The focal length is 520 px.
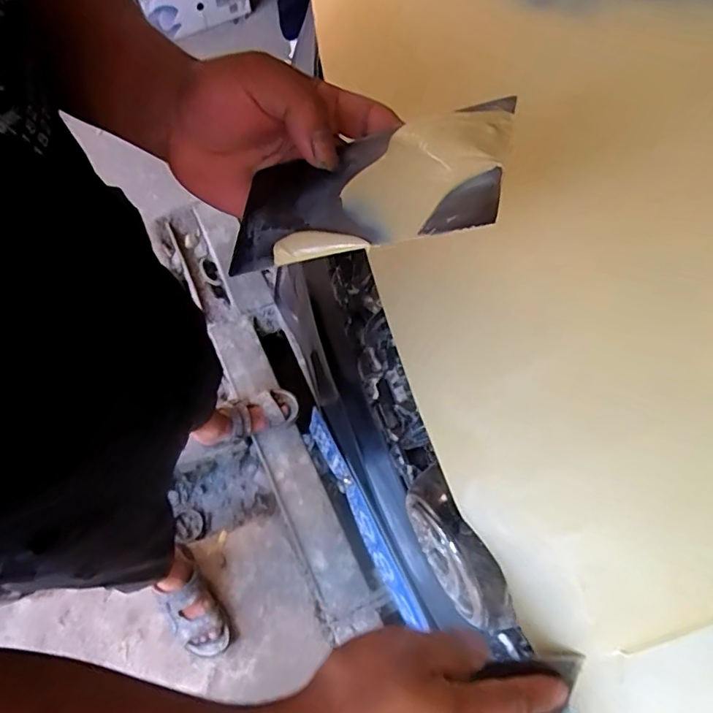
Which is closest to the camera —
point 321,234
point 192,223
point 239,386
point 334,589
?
point 321,234

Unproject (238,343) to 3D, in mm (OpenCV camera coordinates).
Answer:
(-309, -33, 1355)

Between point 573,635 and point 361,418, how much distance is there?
41.0 cm

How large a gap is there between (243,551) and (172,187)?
3.423ft

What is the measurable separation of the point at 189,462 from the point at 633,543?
121.3cm

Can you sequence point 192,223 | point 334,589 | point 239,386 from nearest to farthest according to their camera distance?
point 334,589, point 239,386, point 192,223

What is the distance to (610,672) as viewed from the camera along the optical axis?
291 millimetres

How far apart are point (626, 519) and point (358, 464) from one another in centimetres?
41.4

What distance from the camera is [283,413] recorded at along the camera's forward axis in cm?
127.4

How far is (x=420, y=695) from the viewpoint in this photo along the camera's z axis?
0.795ft

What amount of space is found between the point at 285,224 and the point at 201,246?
1.334 metres

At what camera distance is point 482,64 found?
419 mm

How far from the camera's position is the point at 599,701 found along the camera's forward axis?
0.291 meters

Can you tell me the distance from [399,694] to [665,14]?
1.470 ft

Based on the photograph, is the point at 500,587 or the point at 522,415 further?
the point at 500,587

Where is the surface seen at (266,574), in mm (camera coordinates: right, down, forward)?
(-206, 497, 1182)

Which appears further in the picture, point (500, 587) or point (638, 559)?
point (500, 587)

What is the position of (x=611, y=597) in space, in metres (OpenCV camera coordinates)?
(0.145, 0.138, 0.295)

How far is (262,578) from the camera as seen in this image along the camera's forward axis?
117.9 centimetres

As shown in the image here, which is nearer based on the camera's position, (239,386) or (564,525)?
(564,525)

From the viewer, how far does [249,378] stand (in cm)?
134.3

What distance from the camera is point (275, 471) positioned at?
1.286 metres

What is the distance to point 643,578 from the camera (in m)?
0.291
